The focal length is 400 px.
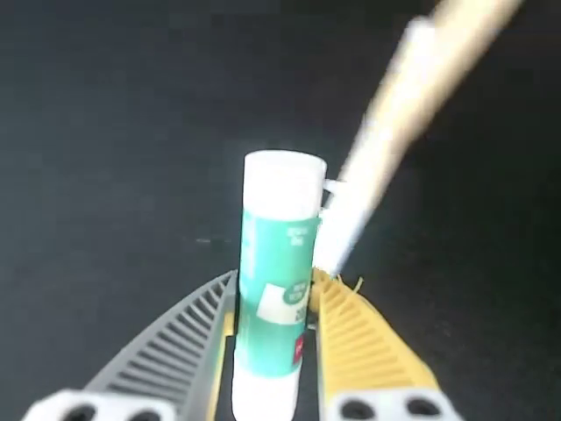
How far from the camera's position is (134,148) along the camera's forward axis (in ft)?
0.656

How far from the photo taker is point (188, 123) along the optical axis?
19.0 centimetres

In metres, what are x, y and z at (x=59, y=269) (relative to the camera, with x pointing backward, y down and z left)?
(-0.226, 0.035, 0.120)

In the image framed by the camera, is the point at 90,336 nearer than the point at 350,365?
No

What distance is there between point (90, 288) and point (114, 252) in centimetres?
2.8

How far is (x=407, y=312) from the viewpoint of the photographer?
0.181m

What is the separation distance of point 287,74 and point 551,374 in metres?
0.173

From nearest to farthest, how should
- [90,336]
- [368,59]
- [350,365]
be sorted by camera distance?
[350,365], [368,59], [90,336]

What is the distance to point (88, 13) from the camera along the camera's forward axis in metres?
0.192

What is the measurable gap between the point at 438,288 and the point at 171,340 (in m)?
0.125

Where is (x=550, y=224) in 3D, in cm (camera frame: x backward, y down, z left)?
(-16.0, 0.7, -11.2)

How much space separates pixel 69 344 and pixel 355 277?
171mm

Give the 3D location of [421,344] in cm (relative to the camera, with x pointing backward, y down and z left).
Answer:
(-18.2, 6.2, -6.8)

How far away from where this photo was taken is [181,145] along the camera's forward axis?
193 millimetres

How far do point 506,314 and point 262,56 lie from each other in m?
0.153

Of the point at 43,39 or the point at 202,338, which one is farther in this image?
the point at 43,39

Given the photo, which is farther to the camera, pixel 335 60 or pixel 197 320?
pixel 335 60

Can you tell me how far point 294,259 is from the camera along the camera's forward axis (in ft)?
0.368

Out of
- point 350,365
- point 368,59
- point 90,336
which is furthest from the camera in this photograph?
point 90,336

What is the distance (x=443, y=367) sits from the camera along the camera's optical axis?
18.1cm

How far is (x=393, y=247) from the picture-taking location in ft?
0.581

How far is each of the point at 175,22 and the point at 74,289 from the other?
0.504 ft

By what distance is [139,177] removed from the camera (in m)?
0.202
